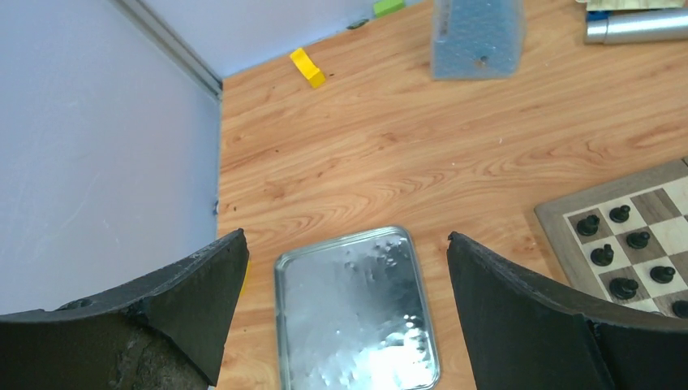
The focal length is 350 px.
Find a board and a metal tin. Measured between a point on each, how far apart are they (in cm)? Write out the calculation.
Board: at (651, 191), depth ≈ 34.1 cm
Metal tin: at (354, 327), depth ≈ 41.0 cm
Offset across the image ≈ 33.0 cm
Depth offset = 41.0 - 34.1 = 6.9 cm
Total distance = √(offset across the image² + depth offset²) = √(33.0² + 6.9²) = 33.7 cm
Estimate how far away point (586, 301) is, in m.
0.081
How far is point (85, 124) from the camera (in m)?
0.406
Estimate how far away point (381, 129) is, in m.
0.508
